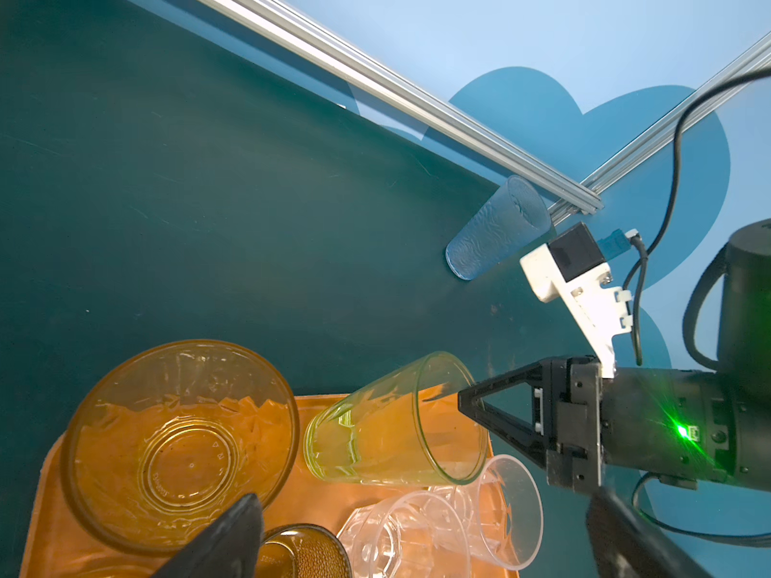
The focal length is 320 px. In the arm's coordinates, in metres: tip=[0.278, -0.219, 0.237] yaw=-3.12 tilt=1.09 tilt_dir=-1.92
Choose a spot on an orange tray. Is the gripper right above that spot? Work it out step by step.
Orange tray: pixel (62, 552)
Where the gripper would land: (257, 512)
Offset right in the picture ≈ -0.104 m
Offset up in the picture ≈ -0.020 m
Picture right, in the arm's axes = (cos(yaw), sin(yaw)) = (cos(-3.12), sin(-3.12)) = (-1.000, -0.022)
Picture up, in the arm's axes = (-sin(yaw), cos(yaw)) = (0.022, -1.000)
Move = offset right * picture right + offset up * picture up = -0.104 * (-1.000, -0.022) + (-0.020) * (0.022, -1.000) = (0.104, 0.022) m
Goal = tip + move = (0.278, -0.219) + (0.104, 0.022) = (0.382, -0.197) m
Length of the move = sqrt(0.104^2 + 0.022^2) = 0.106 m
Lined up (within 0.02 m)? 0.106 >= 0.02, so no
